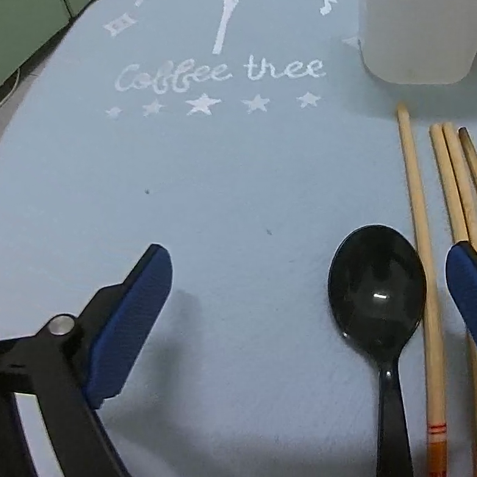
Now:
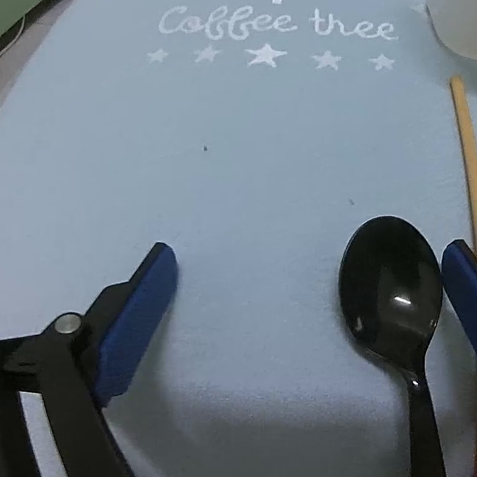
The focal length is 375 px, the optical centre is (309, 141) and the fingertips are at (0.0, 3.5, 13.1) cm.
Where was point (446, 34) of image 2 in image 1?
[372, 64]
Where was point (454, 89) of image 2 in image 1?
[400, 115]
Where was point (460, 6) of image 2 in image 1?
[382, 34]
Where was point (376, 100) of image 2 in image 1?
[299, 136]
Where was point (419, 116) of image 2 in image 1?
[340, 147]
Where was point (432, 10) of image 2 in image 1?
[362, 41]
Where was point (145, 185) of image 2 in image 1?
[103, 225]
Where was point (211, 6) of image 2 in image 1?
[160, 62]
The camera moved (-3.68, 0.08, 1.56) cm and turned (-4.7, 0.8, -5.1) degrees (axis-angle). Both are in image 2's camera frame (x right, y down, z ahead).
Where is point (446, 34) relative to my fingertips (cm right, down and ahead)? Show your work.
Match in image 1: (372, 64)
Lens distortion: too large to triangulate
Depth by eye ≈ 18.7 cm
Right of the camera ≈ 7.4 cm
Down from the camera ≈ -5.8 cm
From the fingertips = (right, down, depth) − fingertips = (7.4, -5.8, 18.7) − (0.0, 3.5, 13.1) = (7.4, -9.3, 5.6) cm
Between the fingers? no
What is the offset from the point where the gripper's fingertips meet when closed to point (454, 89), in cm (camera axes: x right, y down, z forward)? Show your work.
Match in image 1: (400, 115)
Lens distortion: too large to triangulate
Depth by eye ≈ 16.9 cm
Right of the camera ≈ 7.0 cm
Down from the camera ≈ -2.5 cm
From the fingertips = (right, down, depth) − fingertips = (7.0, -2.5, 16.9) − (0.0, 3.5, 13.1) = (7.0, -6.0, 3.8) cm
Between the fingers? no
